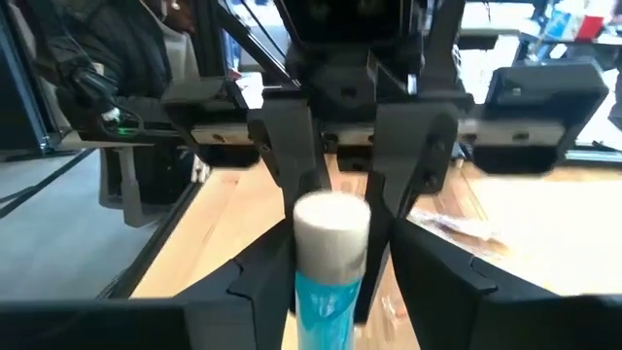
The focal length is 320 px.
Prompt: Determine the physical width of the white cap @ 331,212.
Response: 21 mm

